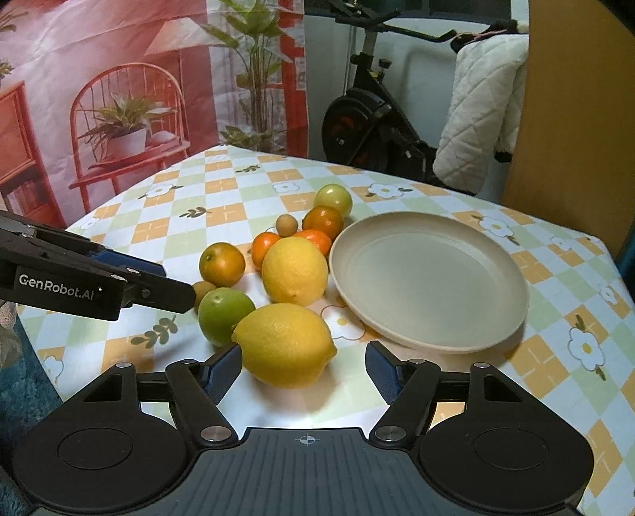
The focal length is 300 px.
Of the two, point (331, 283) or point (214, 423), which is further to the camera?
point (331, 283)

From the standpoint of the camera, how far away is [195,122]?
88.3 cm

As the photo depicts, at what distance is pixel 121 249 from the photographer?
1.108ft

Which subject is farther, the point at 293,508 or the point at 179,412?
the point at 179,412

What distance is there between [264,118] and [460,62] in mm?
731

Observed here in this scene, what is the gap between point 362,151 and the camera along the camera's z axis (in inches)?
48.69

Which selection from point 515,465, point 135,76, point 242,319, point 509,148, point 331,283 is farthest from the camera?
point 135,76

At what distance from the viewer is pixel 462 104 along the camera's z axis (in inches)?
23.84

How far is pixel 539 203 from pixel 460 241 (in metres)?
0.365

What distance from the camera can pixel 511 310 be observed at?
213mm

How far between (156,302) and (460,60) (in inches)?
37.91

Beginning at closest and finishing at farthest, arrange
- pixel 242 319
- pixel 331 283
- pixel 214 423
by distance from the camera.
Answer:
pixel 214 423 → pixel 242 319 → pixel 331 283

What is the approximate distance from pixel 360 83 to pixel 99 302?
133.4cm

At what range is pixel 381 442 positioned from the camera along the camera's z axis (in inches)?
2.13

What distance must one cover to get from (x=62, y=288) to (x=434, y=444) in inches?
4.85

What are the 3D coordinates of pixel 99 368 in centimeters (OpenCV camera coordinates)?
(-17.8, 7.9, 20.3)

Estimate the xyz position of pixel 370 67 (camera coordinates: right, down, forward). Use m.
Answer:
(0.278, -0.893, 1.006)

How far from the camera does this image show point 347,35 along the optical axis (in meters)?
1.203

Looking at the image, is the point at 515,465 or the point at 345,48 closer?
the point at 515,465

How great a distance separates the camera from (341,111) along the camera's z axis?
122.9 cm

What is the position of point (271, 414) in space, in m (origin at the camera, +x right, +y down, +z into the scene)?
(-0.022, 0.091, 0.182)

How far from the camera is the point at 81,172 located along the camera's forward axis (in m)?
0.732

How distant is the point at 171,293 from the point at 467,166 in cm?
79.4
